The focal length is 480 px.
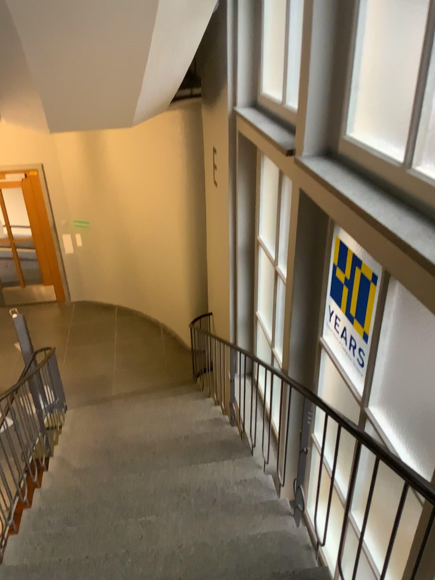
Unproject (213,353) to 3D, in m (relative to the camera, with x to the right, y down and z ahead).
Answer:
(-0.04, 0.72, 4.94)

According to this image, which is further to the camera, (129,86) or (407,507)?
(129,86)

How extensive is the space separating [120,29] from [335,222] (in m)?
1.71

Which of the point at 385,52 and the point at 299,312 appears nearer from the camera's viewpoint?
the point at 385,52

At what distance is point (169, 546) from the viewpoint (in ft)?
8.05

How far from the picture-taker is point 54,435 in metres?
4.30

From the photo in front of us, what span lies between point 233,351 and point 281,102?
2212 mm

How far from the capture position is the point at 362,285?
238 cm

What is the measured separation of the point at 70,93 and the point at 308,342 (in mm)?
2549

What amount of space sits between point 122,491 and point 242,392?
1381 millimetres

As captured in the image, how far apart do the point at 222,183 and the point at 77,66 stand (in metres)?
1.80

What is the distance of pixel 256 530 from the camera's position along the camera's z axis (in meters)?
2.61

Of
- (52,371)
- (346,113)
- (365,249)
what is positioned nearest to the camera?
(365,249)

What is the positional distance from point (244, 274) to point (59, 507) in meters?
2.72

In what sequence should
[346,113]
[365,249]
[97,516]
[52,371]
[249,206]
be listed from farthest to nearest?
1. [52,371]
2. [249,206]
3. [97,516]
4. [346,113]
5. [365,249]

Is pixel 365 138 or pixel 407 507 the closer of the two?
pixel 407 507

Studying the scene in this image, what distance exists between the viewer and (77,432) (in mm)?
4434

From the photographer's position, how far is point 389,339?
2193 mm

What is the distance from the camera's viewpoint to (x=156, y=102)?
433cm

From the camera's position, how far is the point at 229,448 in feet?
12.5

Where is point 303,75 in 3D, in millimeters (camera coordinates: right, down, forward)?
(445, -1067, 2447)

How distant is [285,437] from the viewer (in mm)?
3566

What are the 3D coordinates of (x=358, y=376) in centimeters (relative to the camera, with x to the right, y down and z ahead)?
(75, 49, 253)
